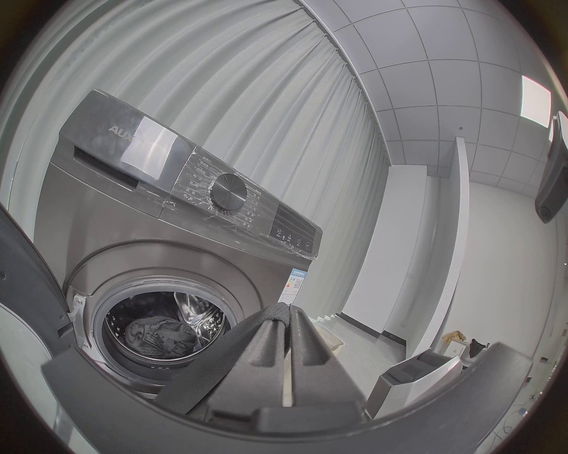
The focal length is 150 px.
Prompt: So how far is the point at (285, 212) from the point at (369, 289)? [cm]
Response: roughly 244.6 cm

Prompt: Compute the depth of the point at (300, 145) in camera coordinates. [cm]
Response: 103.5 cm or so.

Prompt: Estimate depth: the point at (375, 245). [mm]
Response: Maybe 2290 mm.

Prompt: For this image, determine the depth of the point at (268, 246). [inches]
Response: About 12.3 in.

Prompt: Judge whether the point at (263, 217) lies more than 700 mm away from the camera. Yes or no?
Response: No

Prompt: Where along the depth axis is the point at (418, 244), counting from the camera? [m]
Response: Close to 1.929 m.

